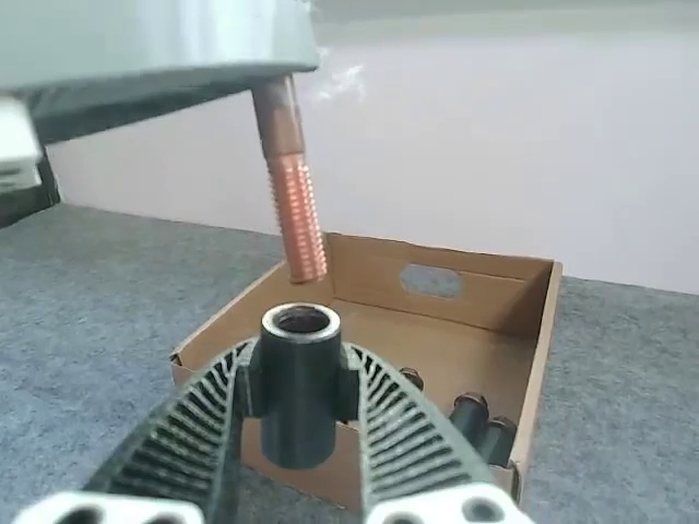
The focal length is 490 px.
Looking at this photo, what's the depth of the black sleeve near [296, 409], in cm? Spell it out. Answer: Eleven centimetres
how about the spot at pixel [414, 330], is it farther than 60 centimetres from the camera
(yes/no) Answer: No
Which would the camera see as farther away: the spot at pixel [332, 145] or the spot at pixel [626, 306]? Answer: The spot at pixel [332, 145]
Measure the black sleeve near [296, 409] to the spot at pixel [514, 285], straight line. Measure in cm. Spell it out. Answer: Twenty-eight centimetres
